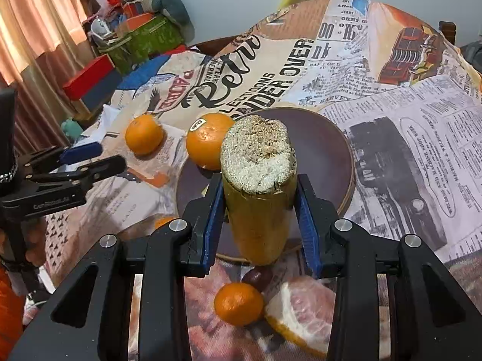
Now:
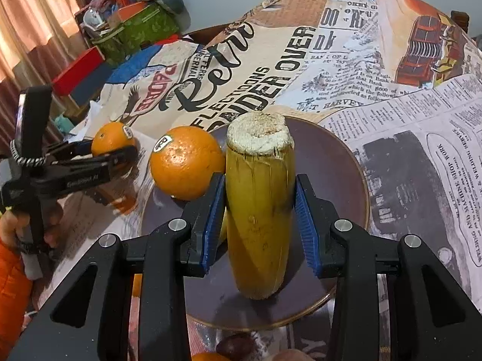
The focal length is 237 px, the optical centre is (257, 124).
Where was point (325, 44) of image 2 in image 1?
[322, 54]
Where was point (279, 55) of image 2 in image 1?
[283, 63]
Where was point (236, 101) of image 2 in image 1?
[248, 99]
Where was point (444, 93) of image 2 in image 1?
[419, 89]
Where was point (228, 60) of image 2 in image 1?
[239, 67]
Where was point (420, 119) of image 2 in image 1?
[395, 108]
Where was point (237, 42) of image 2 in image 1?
[246, 52]
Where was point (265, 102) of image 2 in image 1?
[273, 100]
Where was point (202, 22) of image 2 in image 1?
[206, 35]
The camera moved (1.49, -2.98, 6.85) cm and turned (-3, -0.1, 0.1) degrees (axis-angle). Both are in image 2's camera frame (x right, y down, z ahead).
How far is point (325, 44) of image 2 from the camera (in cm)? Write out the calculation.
Match in image 1: (322, 54)
Lens distortion: too large to triangulate
Depth ≈ 38.5 cm
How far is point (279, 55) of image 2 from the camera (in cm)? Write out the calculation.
Match in image 1: (283, 63)
Lens distortion: small
With the camera's turn undone = (283, 63) rotated by (3, 0.1, -0.1) degrees = (284, 50)
Shift in x = 284 − 279 = 5 px, too small to triangulate
Depth ≈ 40.5 cm
